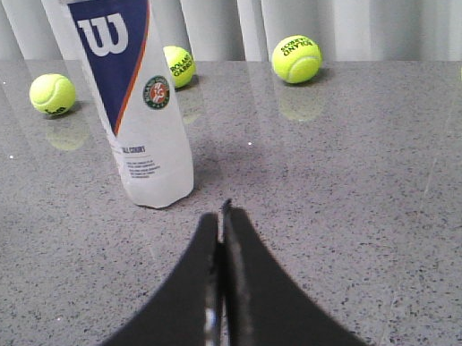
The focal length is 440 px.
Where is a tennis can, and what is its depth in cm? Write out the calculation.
Pixel: (125, 70)
Endpoints: (97, 104), (170, 78)
Size in pixels = sqrt((170 - 97)**2 + (104 - 78)**2) = 77 px
Real size ~ 6.6 cm
Depth = focal length * real size / size in pixels = 440 * 6.6 / 77 = 37.7 cm
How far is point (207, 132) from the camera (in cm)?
55.4
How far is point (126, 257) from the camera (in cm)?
37.4
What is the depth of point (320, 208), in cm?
38.4
